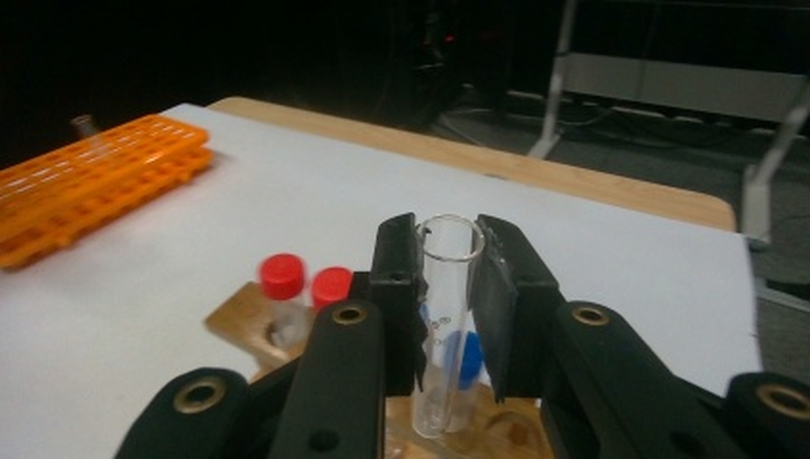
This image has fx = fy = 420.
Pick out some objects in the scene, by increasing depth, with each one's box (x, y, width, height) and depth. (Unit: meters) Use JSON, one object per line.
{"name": "red-capped vial", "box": [311, 266, 41, 46], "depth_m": 0.172}
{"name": "red-capped vial", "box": [258, 252, 51, 96], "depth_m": 0.178}
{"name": "orange test tube rack", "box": [0, 115, 212, 153], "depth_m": 0.392}

